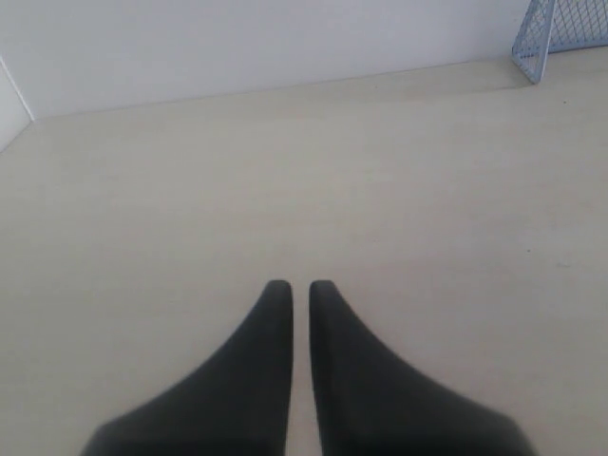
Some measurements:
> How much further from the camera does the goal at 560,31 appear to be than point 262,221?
17.5 centimeters.
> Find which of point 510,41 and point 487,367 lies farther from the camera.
Point 510,41, it's more distant.
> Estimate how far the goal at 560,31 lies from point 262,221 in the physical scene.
The distance is about 46.0 centimeters.
